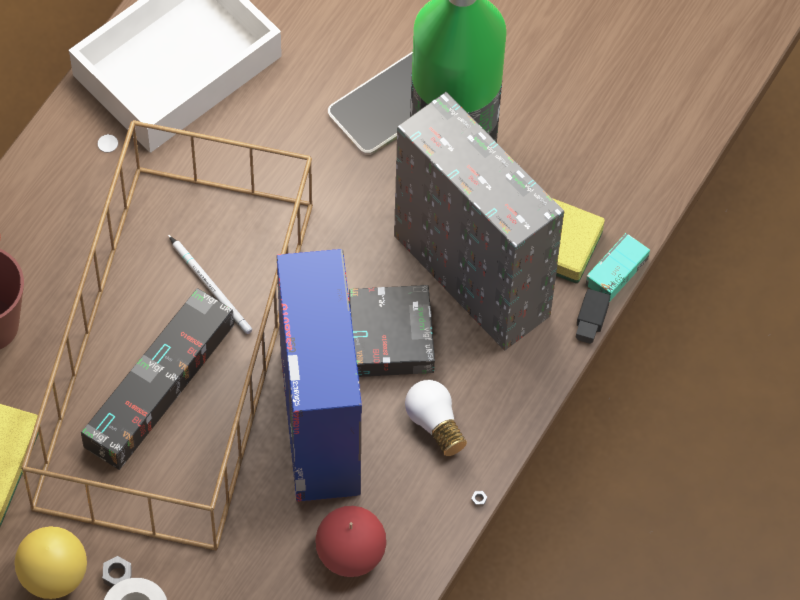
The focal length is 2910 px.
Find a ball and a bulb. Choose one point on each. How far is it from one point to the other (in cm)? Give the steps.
Ball: at (50, 562), depth ≈ 266.6 cm
Bulb: at (435, 415), depth ≈ 277.3 cm
Difference across the image ≈ 37.8 cm
Depth difference = 277.3 - 266.6 = 10.7 cm
Total distance = sqrt(difference across the image^2 + depth difference^2) = sqrt(37.8^2 + 10.7^2) = 39.3 cm
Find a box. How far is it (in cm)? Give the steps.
Location: (392, 330)
Edges: (388, 287), (395, 374)
Apparent size = sqrt((395 - 388)^2 + (374 - 287)^2) = 87 px
Actual size ≈ 8.8 cm
Depth = focal length * actual size / apparent size = 2910 * 8.8 / 87 = 294.3 cm
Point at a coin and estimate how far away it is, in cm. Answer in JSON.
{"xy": [108, 143], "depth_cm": 295.2}
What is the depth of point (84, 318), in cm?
281.6
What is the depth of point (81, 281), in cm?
277.0
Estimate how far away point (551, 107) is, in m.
2.983
